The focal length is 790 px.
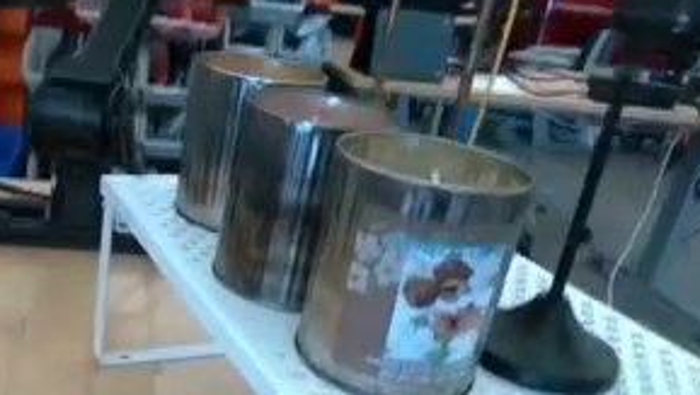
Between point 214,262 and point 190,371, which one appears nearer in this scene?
point 214,262

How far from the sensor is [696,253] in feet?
13.013

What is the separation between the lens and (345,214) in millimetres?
299

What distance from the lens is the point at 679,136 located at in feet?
9.916

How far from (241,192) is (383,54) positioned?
2.052 meters

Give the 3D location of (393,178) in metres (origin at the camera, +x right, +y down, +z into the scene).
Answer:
(0.014, -0.006, 0.284)

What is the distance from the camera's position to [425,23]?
2390 mm

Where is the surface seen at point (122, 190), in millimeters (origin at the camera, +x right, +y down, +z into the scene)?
(-141, -5, 479)

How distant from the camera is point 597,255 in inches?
136.98

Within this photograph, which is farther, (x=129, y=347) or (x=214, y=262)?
(x=129, y=347)

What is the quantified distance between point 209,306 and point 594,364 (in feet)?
0.547

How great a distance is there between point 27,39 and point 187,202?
2.268 metres

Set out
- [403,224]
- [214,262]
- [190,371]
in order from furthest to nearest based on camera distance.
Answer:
1. [190,371]
2. [214,262]
3. [403,224]

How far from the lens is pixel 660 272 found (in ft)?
10.742

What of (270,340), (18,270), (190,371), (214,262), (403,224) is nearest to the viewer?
(403,224)

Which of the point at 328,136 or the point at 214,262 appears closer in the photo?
the point at 328,136

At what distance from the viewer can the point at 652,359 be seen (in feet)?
1.298

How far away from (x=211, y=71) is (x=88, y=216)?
0.340 metres

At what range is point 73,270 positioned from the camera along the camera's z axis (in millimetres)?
664

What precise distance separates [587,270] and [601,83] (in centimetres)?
88.3

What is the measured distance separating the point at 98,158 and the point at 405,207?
47.4 cm

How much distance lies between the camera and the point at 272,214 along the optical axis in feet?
1.152

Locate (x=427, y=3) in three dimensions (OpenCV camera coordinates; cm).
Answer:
(20.0, -53.5, 237.9)
